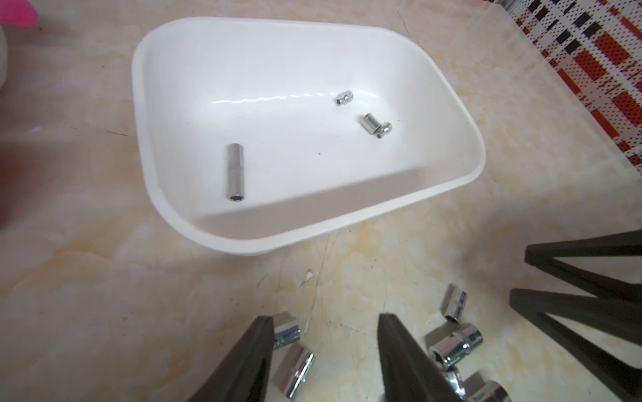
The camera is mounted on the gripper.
Kindly provide the distance between the point at column 451, row 371 and the point at column 170, row 209. (Unit: inches) No need to be exact.
8 inches
Tell me if the point at column 558, row 114 is nearer to the camera than 9 inches.
nope
Please verify whether the lens is less than 13 inches from the point at column 451, row 371.
yep
ok so the point at column 337, row 93 and the point at column 213, row 35, which one is further away from the camera in this shot
the point at column 337, row 93
Depth reading at the point at column 239, row 111 in inches? No need to be exact.
8 inches
So how far away from us is the point at column 170, row 209 in this picture in inches? No need to be exact.
4 inches
